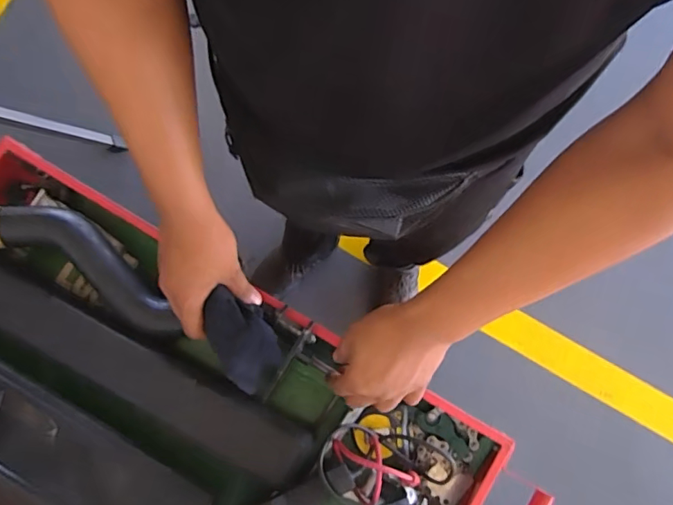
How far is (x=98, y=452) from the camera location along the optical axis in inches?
21.42

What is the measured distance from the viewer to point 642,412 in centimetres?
139.3

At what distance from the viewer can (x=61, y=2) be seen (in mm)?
373

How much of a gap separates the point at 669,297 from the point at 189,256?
5.493 feet

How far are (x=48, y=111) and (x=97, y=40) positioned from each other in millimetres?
1735

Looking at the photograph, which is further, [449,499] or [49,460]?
[449,499]

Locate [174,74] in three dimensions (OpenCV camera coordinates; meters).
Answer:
(-0.126, -0.138, 0.430)

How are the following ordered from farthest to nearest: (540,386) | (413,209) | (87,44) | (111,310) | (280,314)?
(540,386)
(111,310)
(280,314)
(413,209)
(87,44)

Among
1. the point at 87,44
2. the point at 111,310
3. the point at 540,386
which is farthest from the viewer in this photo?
the point at 540,386

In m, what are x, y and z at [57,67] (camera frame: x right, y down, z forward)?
(-0.965, -0.633, 1.938)

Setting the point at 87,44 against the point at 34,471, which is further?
the point at 34,471

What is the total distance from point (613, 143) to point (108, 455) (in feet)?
1.82

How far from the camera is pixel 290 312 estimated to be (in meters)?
0.59

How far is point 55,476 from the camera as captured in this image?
524mm

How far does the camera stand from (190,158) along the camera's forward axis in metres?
0.47

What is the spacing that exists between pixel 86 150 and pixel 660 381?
1894 millimetres

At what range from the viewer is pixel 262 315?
22.26 inches

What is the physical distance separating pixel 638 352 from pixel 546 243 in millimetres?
1611

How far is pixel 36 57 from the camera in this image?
6.113 ft

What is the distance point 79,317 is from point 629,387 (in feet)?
4.76

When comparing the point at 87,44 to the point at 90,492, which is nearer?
the point at 87,44

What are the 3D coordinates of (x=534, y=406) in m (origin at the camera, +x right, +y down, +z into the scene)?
(0.579, 0.450, 1.416)

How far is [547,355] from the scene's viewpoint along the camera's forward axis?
4.811ft
